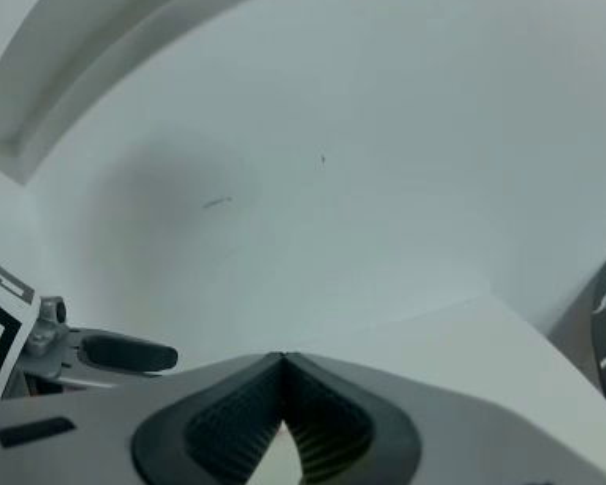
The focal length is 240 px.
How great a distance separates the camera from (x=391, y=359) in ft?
1.010

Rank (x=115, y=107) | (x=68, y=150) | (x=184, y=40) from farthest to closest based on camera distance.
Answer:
(x=68, y=150)
(x=115, y=107)
(x=184, y=40)

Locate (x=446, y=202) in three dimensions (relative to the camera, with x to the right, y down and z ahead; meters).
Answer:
(0.208, -0.058, 0.320)

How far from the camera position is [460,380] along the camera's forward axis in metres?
0.233

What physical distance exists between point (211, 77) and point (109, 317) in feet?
1.847

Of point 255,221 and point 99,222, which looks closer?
point 255,221

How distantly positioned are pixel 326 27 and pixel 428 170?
0.250m

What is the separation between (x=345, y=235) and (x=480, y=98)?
0.289 metres

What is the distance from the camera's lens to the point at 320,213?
342mm

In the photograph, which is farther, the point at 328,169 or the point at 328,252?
the point at 328,252

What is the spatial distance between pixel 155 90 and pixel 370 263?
44.9cm

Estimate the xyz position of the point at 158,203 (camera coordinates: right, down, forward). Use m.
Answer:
(-0.247, -0.067, 0.362)

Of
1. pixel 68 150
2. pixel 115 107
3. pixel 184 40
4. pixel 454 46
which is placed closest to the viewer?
pixel 454 46

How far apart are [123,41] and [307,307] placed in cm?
59.1

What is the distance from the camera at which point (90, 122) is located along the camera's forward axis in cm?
33.1

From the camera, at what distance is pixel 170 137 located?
0.330 metres

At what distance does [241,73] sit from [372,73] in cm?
18.6

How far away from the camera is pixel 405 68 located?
10.90 inches

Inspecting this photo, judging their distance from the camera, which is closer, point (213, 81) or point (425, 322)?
point (213, 81)

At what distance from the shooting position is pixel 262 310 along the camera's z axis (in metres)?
0.394

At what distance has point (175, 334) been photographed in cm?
43.4

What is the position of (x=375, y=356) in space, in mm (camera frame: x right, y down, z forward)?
(108, 166, 325)

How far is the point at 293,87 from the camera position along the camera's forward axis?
0.978 ft
